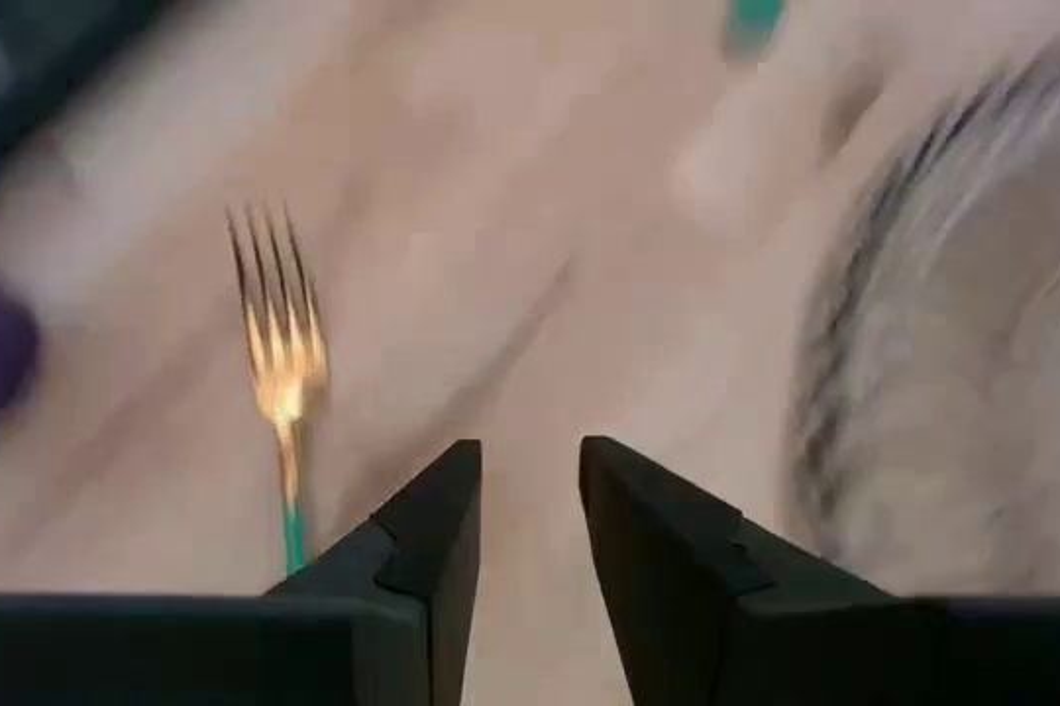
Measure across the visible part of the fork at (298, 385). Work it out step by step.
Physical size ~ 2.6 cm
Edges: (253, 393), (327, 381)
Size in the image = sqrt((327 - 253)**2 + (393 - 381)**2) = 75 px
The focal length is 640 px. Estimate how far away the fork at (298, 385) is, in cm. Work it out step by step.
Depth = focal length * physical size / size in the image = 640 * 2.6 / 75 = 22.2 cm
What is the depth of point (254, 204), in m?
0.24
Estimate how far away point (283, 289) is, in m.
0.23
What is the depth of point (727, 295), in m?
0.23
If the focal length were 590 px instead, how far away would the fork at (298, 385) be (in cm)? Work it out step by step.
Depth = focal length * physical size / size in the image = 590 * 2.6 / 75 = 20.5 cm
